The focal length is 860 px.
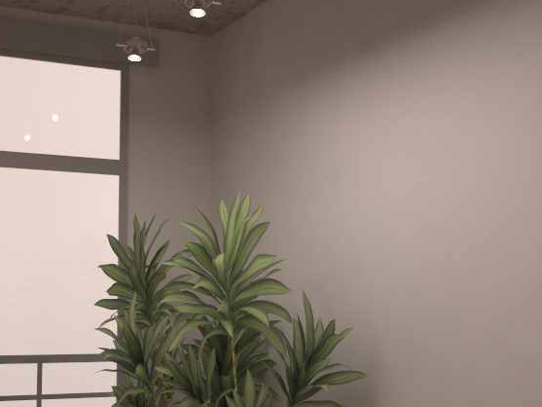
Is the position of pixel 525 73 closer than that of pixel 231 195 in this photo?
Yes

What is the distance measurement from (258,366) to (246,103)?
1736 mm

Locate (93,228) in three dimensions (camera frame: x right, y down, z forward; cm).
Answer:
(-111, 16, 532)

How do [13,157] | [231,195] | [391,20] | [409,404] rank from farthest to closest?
[231,195], [13,157], [391,20], [409,404]

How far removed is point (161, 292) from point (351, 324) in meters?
1.20

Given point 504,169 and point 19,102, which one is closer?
point 504,169

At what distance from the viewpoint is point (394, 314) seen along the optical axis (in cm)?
403

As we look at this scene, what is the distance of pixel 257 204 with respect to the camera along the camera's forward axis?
521cm

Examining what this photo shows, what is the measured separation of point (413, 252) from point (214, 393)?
4.05 ft

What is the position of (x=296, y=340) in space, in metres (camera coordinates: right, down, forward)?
(0.12, 0.65, 4.12)

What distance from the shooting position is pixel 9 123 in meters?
5.12

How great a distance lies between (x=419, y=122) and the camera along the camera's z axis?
13.0ft

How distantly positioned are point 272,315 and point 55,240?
1414mm

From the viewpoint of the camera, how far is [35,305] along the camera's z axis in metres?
5.08

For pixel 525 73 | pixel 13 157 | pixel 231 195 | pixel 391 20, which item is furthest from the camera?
pixel 231 195

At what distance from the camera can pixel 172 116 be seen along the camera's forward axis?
5.69 m

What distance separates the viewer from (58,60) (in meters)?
5.31

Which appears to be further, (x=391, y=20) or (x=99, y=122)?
(x=99, y=122)

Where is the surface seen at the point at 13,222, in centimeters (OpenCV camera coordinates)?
(-156, 11, 507)

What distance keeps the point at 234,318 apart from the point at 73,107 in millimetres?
1996

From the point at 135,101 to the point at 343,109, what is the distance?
5.45ft

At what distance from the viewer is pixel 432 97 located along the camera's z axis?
153 inches

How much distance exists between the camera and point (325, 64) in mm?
4644
